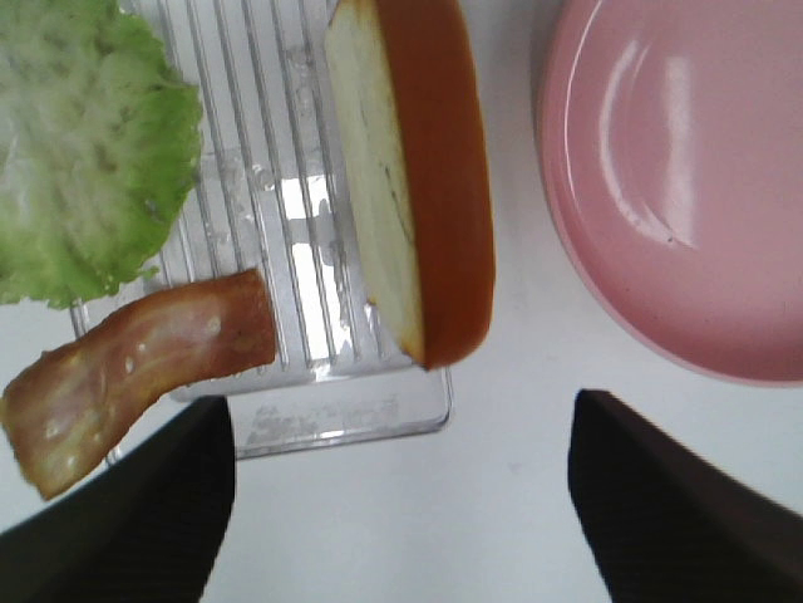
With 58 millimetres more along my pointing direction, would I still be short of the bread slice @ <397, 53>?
no
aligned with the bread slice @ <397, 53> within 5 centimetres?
no
